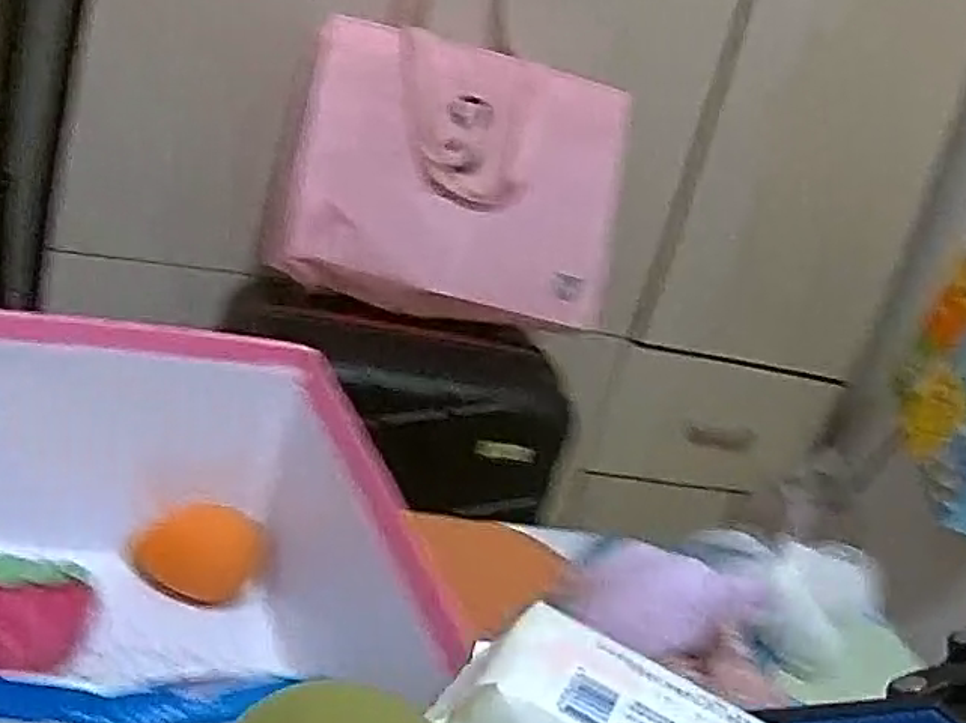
[request] Is the width of the orange plush at (203, 553) smaller than 9cm? Return a boolean.
[reply] True
[request] Answer down or up: on screen, which way is the orange plush at (203, 553) from the pink bag at (455, 181)?
[reply] down
[request] If the purple plush at (655, 601) is your reference, is the pink bag at (455, 181) up or down in this image?
[reply] up
[request] Moving the purple plush at (655, 601) toward the orange plush at (203, 553): is that a move to the left or to the right in this view?
[reply] left
[request] The pink bag at (455, 181) stays where it is. Does the purple plush at (655, 601) need to be moved left or right to reach it?
[reply] left
[request] When the pink bag at (455, 181) is moved over to the purple plush at (655, 601), does it end up farther from the camera or closer to it?
[reply] closer
[request] Against the pink bag at (455, 181), is the orange plush at (203, 553) farther from or nearer to the camera? Reply farther or closer.
[reply] closer
